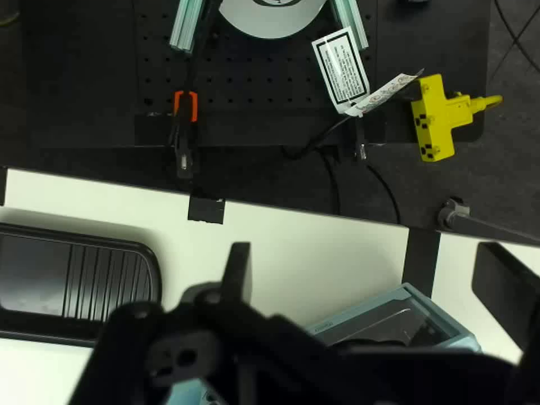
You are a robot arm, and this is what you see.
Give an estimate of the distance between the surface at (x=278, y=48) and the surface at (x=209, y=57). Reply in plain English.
Around 9.1 cm, point to point.

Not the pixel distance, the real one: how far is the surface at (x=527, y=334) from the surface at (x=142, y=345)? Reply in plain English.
About 10.7 cm, straight-line.

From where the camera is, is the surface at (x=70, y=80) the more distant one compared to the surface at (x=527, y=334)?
yes

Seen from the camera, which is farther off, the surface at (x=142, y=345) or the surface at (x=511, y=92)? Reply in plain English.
The surface at (x=511, y=92).

